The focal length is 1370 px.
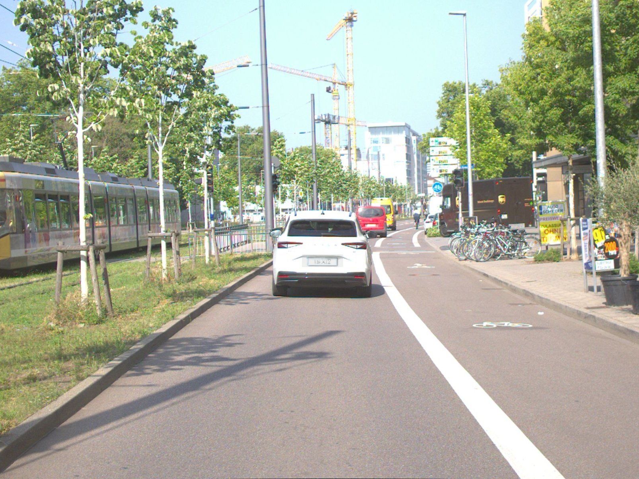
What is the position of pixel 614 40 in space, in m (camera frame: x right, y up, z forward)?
(5.96, 3.99, 27.59)

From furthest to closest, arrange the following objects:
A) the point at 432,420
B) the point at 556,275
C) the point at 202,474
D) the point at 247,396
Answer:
1. the point at 556,275
2. the point at 247,396
3. the point at 432,420
4. the point at 202,474

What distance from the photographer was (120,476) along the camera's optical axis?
802 centimetres

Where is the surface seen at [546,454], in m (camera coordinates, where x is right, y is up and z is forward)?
(1.46, -1.37, 8.76)

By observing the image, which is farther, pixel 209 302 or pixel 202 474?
pixel 209 302

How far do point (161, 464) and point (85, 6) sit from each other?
1161 cm

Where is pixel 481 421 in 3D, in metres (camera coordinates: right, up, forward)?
(1.22, -1.35, 10.24)

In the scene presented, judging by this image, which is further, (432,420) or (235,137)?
(235,137)

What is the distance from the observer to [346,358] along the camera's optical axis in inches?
575

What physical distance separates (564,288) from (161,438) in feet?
56.3

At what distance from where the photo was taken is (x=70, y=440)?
924 centimetres

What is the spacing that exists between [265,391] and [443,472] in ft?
12.7

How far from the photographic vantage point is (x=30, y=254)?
1543 inches

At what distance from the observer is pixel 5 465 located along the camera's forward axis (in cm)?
796

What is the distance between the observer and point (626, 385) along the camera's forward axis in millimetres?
12151

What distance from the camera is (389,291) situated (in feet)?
89.0

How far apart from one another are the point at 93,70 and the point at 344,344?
5.75 metres

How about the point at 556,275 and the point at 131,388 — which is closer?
the point at 131,388

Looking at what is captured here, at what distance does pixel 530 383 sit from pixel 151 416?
3.80 meters

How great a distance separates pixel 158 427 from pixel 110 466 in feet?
5.07

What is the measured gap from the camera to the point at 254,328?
60.3 feet

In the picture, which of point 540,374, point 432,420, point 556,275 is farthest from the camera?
point 556,275

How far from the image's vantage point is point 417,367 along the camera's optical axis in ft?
45.0
